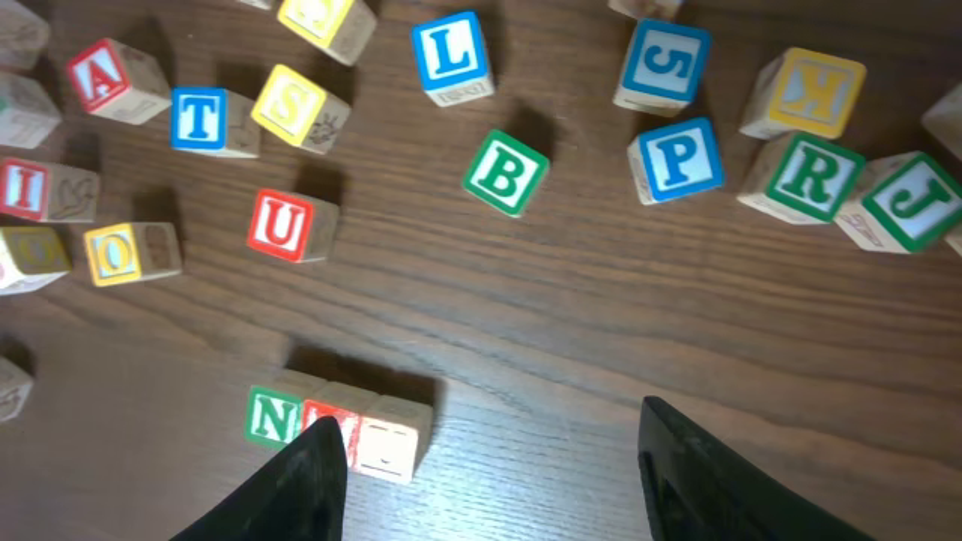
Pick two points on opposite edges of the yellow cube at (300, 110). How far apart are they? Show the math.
Physical span ≈ 3.1 cm
Edge pixels: (284, 141), (315, 84)
Span in pixels = √((315 − 284)² + (141 − 84)²) = 65 px
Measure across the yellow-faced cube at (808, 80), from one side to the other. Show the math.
Physical span ≈ 3.1 cm
Edge pixels: (796, 130), (815, 53)
Span in pixels = √((815 − 796)² + (130 − 53)²) = 79 px
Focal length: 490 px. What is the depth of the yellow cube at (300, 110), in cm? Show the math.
Depth = focal length × physical span ÷ span in pixels = 490 × 3.1 ÷ 65 = 23.4 cm
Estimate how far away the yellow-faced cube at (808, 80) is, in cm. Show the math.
Depth = focal length × physical span ÷ span in pixels = 490 × 3.1 ÷ 79 = 19.2 cm
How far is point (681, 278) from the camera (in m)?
0.239
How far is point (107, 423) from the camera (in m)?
0.301
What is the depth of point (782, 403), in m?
0.236
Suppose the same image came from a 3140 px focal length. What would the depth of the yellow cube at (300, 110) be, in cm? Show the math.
Depth = focal length × physical span ÷ span in pixels = 3140 × 3.1 ÷ 65 = 149.8 cm
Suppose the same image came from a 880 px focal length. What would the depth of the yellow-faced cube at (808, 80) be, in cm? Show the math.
Depth = focal length × physical span ÷ span in pixels = 880 × 3.1 ÷ 79 = 34.5 cm
